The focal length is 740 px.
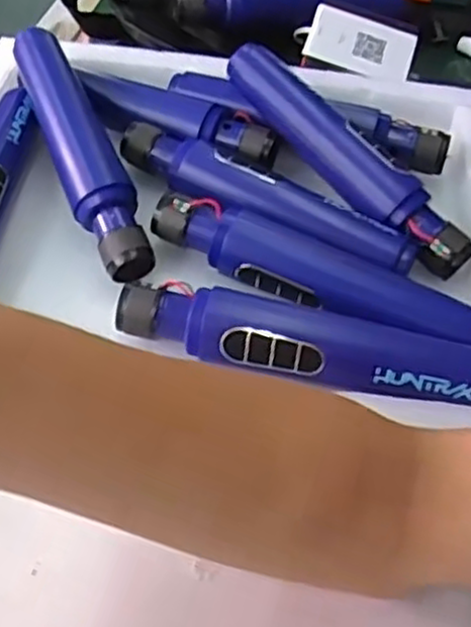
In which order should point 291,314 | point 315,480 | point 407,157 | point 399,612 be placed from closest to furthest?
point 315,480, point 399,612, point 291,314, point 407,157

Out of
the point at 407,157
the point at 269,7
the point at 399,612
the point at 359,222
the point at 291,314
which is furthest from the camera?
the point at 269,7

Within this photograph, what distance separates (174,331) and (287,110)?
16.4 centimetres

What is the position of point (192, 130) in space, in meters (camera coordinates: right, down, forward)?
(-0.028, -0.120, 0.479)

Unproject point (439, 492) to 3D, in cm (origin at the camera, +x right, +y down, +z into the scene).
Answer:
(7.4, 6.5, 28.6)

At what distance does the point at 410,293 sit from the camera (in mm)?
401

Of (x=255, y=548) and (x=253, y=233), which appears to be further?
(x=253, y=233)

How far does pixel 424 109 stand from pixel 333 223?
0.15m

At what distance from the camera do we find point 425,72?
0.63 metres

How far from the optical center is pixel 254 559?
28.2 centimetres

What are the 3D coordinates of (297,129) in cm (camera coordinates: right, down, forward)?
(3.9, -11.4, 45.4)

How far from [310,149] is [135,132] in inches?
4.38

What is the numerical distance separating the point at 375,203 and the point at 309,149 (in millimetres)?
53

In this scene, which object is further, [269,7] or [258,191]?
[269,7]

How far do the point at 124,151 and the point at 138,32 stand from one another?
15.5 centimetres

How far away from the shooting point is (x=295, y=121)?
45.4 centimetres

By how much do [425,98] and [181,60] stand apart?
6.90 inches

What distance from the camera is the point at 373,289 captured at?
0.40 metres

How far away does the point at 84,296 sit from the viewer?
0.42 metres

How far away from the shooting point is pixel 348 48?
55.4cm

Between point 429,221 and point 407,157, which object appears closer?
point 429,221

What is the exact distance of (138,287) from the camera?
0.38 m

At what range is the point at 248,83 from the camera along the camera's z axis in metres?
0.47
